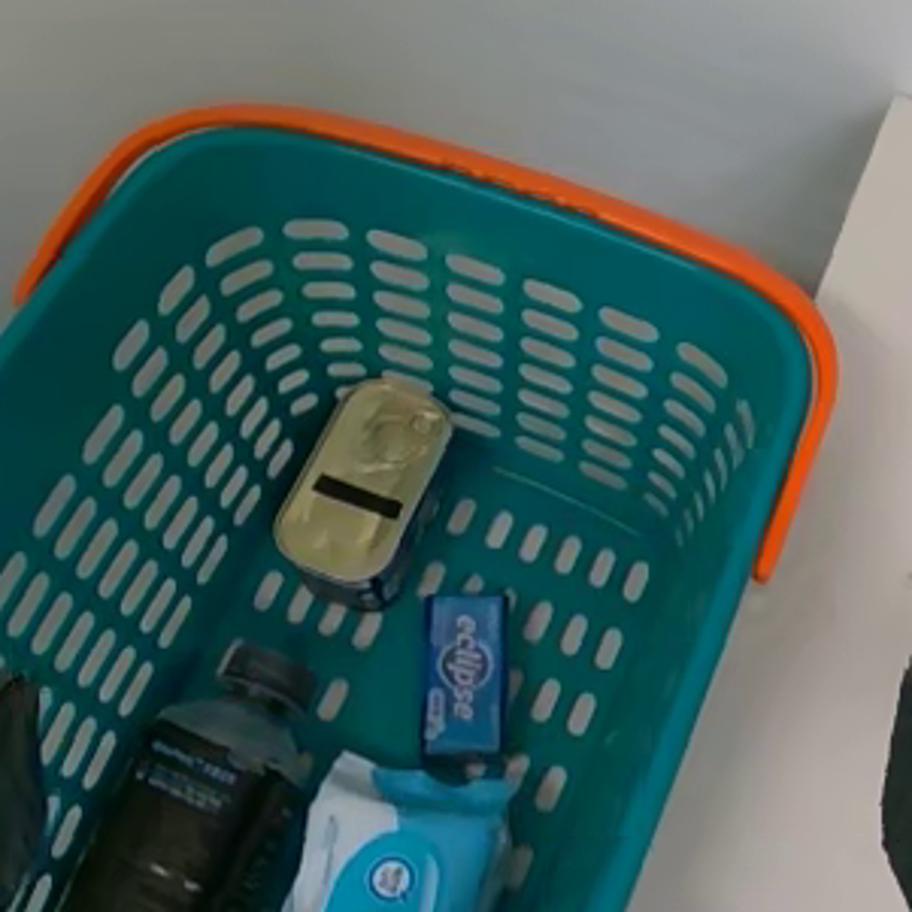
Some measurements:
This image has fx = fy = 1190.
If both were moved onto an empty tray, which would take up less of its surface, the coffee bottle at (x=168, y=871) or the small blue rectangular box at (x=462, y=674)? the small blue rectangular box
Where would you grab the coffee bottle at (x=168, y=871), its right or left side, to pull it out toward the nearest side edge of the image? left
